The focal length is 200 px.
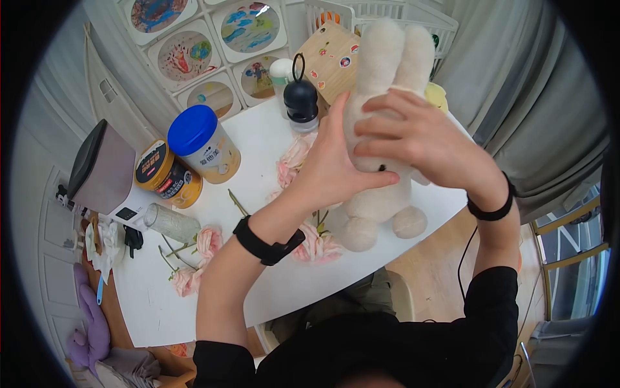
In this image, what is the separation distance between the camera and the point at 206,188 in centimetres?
50.4

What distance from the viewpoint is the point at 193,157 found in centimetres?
36.5

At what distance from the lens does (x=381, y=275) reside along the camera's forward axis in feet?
1.868

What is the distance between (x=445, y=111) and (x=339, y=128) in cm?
36.6

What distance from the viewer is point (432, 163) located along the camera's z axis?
0.165 meters

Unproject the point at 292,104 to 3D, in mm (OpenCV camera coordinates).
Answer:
(-49, -204, 407)

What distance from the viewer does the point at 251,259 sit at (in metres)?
0.212

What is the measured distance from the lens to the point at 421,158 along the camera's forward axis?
0.166 metres

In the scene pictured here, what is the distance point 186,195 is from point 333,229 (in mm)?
382

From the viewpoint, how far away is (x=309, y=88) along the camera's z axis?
0.383m

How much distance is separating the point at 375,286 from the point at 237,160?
1.773ft

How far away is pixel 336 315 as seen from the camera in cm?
45.8

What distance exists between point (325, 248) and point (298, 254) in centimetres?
5.0

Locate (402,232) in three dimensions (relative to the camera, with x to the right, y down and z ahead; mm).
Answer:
(162, 66, 334)

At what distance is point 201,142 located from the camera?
350mm

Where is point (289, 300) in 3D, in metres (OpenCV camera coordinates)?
(-0.051, 0.219, 0.376)

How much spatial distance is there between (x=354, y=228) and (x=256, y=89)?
1.586 meters

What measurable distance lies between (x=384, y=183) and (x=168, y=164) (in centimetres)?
42.7
